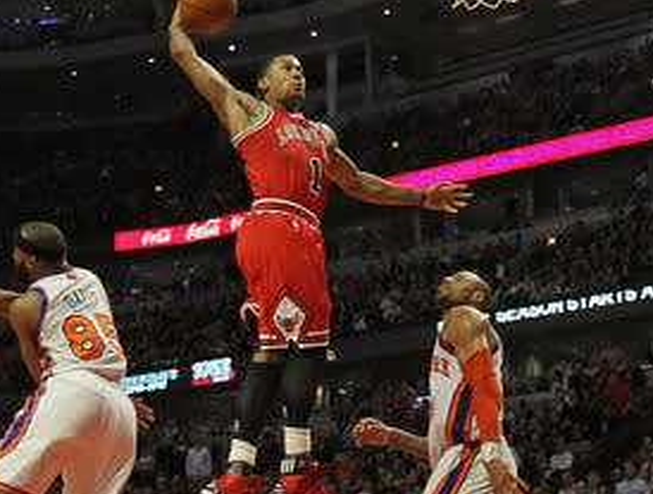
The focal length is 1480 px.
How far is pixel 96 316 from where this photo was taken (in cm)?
588

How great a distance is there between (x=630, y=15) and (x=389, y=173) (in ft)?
21.1

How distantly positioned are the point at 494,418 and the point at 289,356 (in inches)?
52.8

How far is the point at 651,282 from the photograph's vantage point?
25.3m

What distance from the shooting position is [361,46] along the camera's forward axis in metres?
33.9

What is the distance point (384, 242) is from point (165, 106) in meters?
6.91

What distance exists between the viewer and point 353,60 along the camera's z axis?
114ft

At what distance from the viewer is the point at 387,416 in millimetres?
23713

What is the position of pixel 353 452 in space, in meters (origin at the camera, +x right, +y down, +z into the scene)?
(0.40, 3.02, 21.92)

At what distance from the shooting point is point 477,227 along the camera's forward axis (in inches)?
1336

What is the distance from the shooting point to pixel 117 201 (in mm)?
34122

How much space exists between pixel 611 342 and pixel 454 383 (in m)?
23.1

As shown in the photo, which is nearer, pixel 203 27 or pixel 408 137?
pixel 203 27

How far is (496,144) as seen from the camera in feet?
99.3

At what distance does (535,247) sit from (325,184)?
21743 millimetres

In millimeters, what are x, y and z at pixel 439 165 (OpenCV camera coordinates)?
(2282, -1640, 30614)

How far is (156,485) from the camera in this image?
23.0 meters

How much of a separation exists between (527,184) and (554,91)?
2100mm

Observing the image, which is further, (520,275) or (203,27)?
(520,275)

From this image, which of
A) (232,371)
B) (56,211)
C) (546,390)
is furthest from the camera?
(56,211)

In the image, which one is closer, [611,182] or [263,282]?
[263,282]

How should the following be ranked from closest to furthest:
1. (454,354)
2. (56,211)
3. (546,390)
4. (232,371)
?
1. (454,354)
2. (546,390)
3. (232,371)
4. (56,211)

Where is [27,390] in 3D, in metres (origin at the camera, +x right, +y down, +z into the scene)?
(-6.46, 3.09, 31.61)
